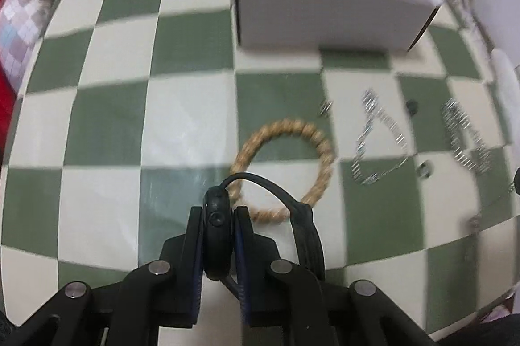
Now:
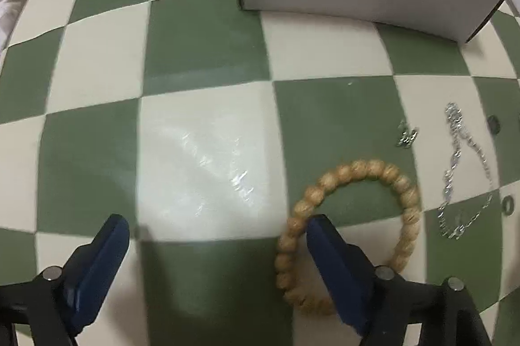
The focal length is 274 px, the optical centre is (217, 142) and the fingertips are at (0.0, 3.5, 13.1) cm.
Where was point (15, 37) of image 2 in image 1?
[49, 31]
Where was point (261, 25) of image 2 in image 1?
[232, 35]
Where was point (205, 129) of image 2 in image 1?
[189, 99]
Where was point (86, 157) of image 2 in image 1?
[107, 116]
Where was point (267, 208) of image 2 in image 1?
[224, 148]
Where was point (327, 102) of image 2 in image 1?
[270, 86]
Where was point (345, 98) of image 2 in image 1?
[283, 84]
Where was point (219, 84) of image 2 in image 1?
[201, 71]
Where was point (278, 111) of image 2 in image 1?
[236, 90]
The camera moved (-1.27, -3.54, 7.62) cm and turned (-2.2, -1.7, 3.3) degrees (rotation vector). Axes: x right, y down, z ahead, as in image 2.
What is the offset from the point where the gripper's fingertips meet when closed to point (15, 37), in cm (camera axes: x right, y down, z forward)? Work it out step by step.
Match in image 1: (49, 31)
Lens distortion: too large to triangulate
Depth ≈ 19.5 cm
Right of the camera ≈ -19.3 cm
Down from the camera ≈ -10.1 cm
Offset = (right, down, depth) - fingertips = (-19.3, -10.1, 19.5) - (0.0, 3.5, 13.1) = (-19.3, -13.6, 6.4) cm
Between the fingers? no
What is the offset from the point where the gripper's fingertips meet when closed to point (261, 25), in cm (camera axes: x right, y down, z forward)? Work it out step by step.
Match in image 1: (232, 35)
Lens distortion: too large to triangulate
Depth ≈ 15.5 cm
Right of the camera ≈ 2.7 cm
Down from the camera ≈ -7.2 cm
Offset = (right, down, depth) - fingertips = (2.7, -7.2, 15.5) - (0.0, 3.5, 13.1) = (2.7, -10.7, 2.4) cm
Between the fingers? no
